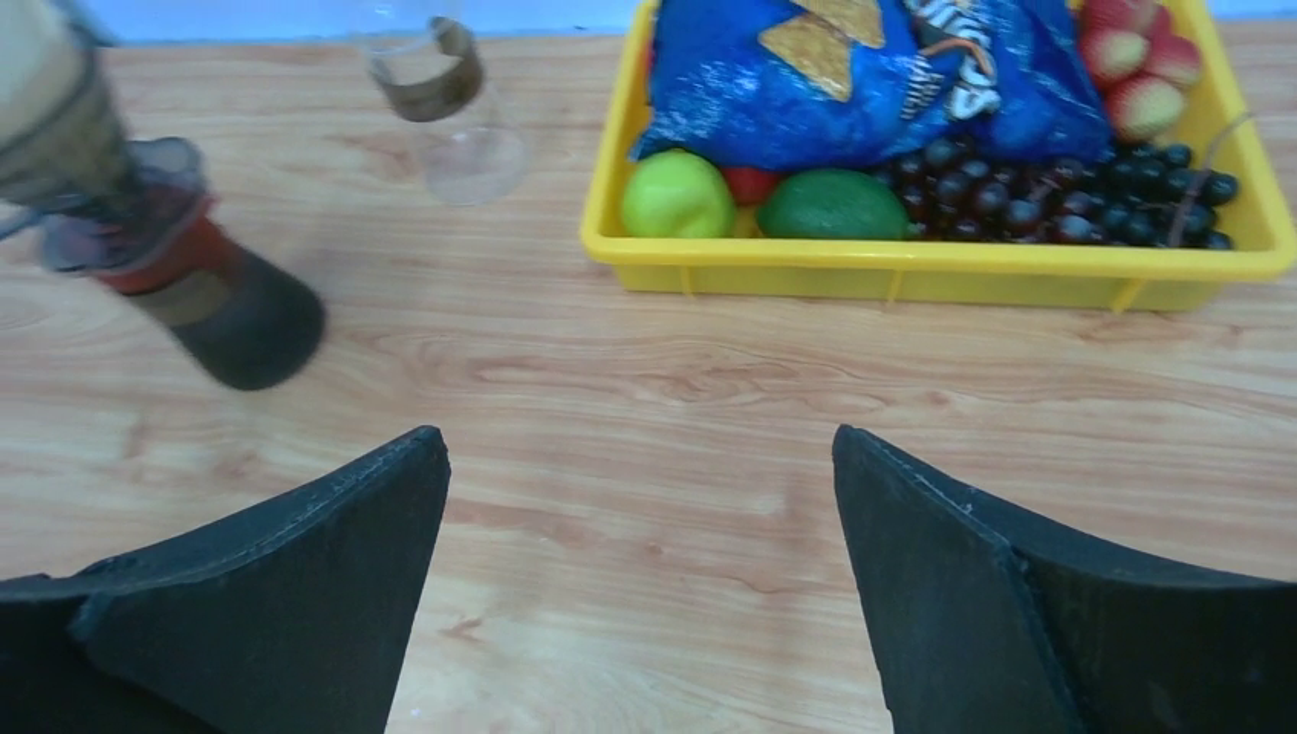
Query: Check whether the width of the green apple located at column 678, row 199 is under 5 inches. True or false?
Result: True.
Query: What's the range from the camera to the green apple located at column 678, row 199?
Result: About 15.3 inches.
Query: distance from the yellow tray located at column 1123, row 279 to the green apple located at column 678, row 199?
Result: About 9.7 inches.
